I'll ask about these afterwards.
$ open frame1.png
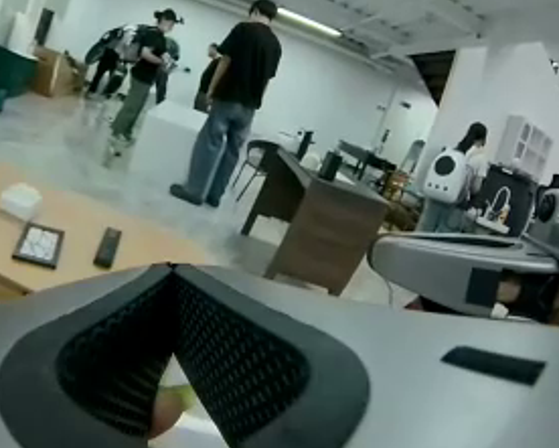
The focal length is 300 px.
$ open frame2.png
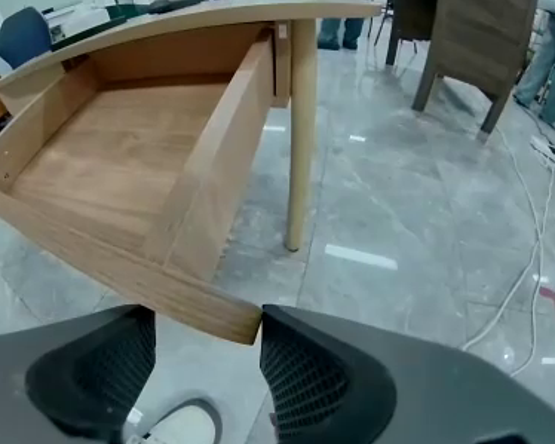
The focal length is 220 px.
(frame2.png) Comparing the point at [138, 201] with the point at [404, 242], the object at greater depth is the point at [404, 242].
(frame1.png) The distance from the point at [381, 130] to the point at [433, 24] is 2.13 metres.
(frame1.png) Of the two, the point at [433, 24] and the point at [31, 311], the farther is the point at [433, 24].
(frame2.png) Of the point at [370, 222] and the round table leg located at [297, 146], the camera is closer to the round table leg located at [297, 146].
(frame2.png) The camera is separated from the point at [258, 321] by 0.09 metres.
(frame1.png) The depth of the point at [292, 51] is 4.81 metres.
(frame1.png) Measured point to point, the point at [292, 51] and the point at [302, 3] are 0.88 metres apart.
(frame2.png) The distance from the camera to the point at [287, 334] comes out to 0.08 metres.
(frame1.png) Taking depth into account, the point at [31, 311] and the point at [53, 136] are 3.04 metres apart.
